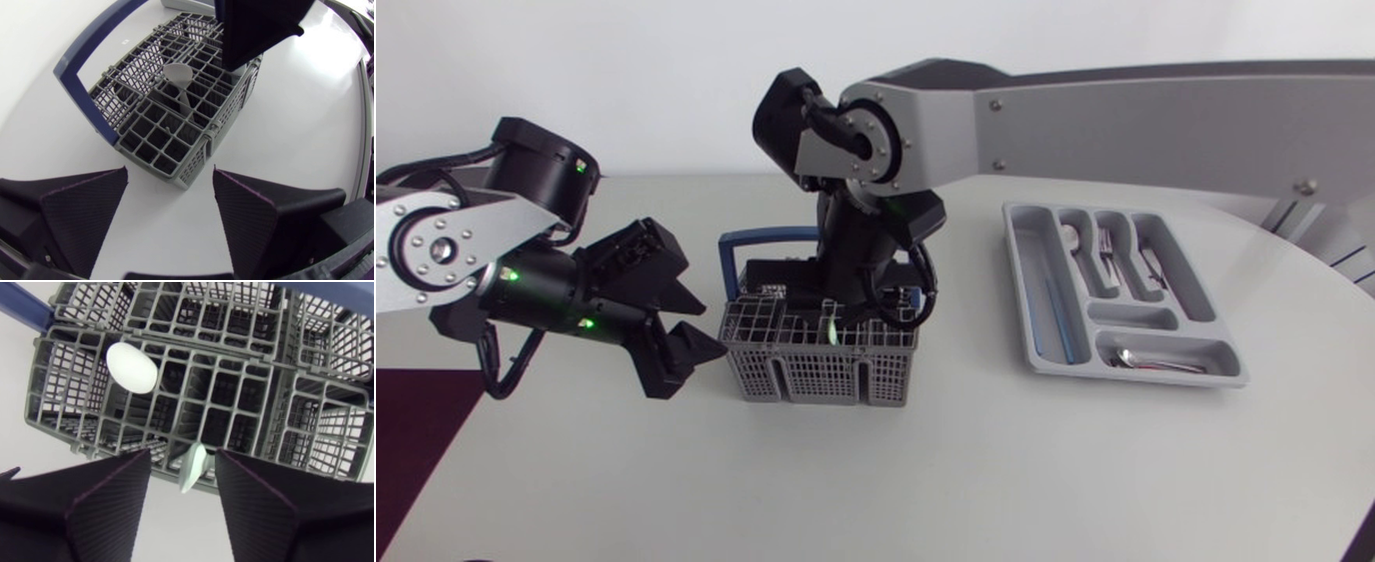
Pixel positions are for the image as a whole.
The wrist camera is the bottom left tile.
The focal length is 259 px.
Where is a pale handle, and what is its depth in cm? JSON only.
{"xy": [196, 468], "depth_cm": 11.5}
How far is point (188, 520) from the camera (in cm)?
24.2
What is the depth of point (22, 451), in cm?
29.3
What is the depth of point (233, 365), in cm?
13.7
